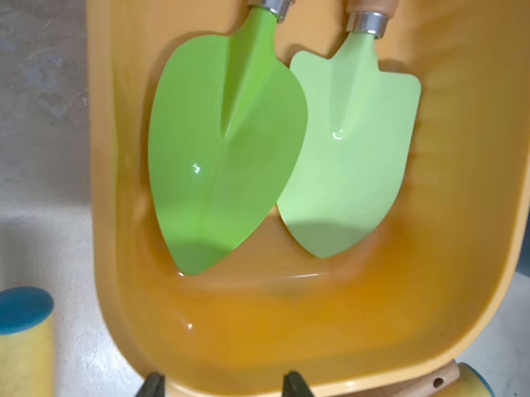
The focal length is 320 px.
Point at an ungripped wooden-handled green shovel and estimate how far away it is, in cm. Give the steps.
Position in the image: (228, 106)
Opposite edges: (154, 98), (307, 109)
Size in the image = sqrt((307 - 154)**2 + (109 - 98)**2) = 153 px
True size ~ 6.9 cm
Distance = focal length * true size / size in the image = 320 * 6.9 / 153 = 14.4 cm
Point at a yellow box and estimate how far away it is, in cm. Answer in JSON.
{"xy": [365, 317], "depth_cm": 15.1}
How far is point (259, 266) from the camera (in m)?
0.16
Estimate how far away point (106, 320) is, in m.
0.10
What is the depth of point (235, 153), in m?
0.14
